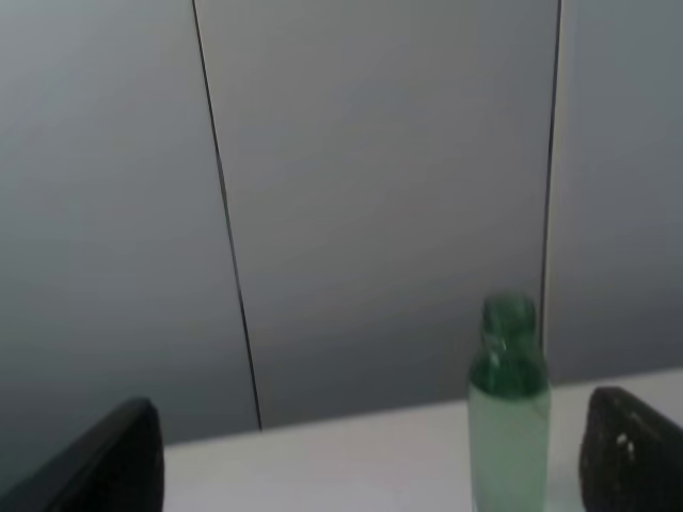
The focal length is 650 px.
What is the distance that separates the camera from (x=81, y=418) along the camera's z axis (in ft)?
2.51

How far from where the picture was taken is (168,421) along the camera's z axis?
78.1cm
